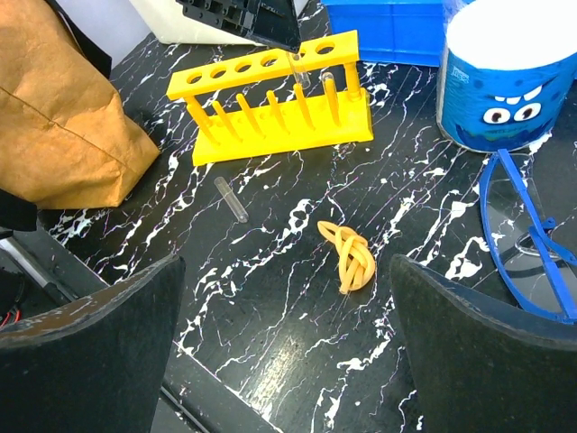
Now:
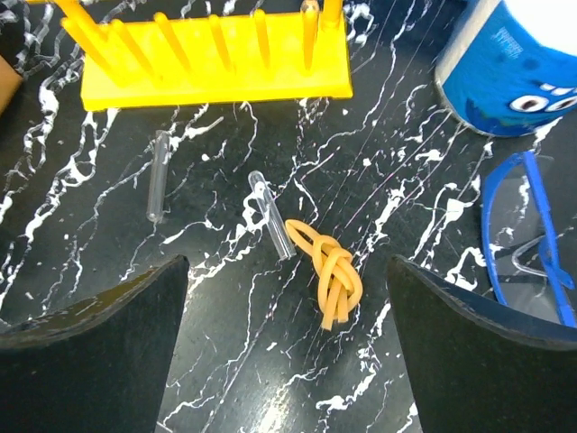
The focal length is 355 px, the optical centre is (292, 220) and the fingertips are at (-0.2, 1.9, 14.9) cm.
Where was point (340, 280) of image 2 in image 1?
[356, 259]
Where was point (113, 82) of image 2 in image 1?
[212, 146]
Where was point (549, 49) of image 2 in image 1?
[483, 69]
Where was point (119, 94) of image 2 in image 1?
[215, 152]
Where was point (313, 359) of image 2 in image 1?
[336, 327]
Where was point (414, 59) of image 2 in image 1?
[421, 111]
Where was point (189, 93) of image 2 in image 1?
[259, 148]
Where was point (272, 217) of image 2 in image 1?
[310, 222]
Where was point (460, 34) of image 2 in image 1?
[440, 83]
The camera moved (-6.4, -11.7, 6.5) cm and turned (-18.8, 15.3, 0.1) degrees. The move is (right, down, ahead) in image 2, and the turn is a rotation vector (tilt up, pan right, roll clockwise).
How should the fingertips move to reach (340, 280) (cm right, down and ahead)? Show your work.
In image 1: (356, 259)
Lens distortion: small
Corrected for the turn = (356, 259) rotated by (18.8, -15.3, -0.1) degrees = (260, 141)
Parallax in y = 141 - 280 = -139 px
Pixels from centre = 141 - 220 = -79 px
Depth = (focal length × move down - pixels from centre × move ahead) / parallax = (355 × (-11.7) - (-79) × 6.5) / (-139) = (-4153.5 - (-513.5)) / (-139) = -3640 / (-139) = 26.2 cm
Right of the camera = (x - centre x) × depth / focal length = (340 - 292) × 26.2 / 355 = 3.5 cm
Down from the camera = (y - centre y) × depth / focal length = (280 - 220) × 26.2 / 355 = 4.4 cm
Offset = (right, down, depth) - fingertips = (3.5, 4.4, 26.2) - (-0.2, 1.9, 14.9) = (3.7, 2.5, 11.3) cm
Is that point where the fingertips would close? no
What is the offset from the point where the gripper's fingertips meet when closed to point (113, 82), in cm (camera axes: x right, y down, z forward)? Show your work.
In image 1: (212, 146)
Lens distortion: small
Corrected for the turn = (212, 146) rotated by (18.8, -15.3, -0.1) degrees = (81, -8)
Parallax in y = -8 - 82 = -90 px
Pixels from centre = -8 - 220 = -228 px
Depth = (focal length × move down - pixels from centre × move ahead) / parallax = (355 × (-11.7) - (-228) × 6.5) / (-90) = (-4153.5 - (-1482)) / (-90) = -2671.5 / (-90) = 29.7 cm
Right of the camera ≈ -15.2 cm
Down from the camera ≈ -11.7 cm
Offset = (right, down, depth) - fingertips = (-15.2, -11.7, 29.7) - (-0.2, 1.9, 14.9) = (-15.0, -13.6, 14.8) cm
Is that point where the fingertips would close? no
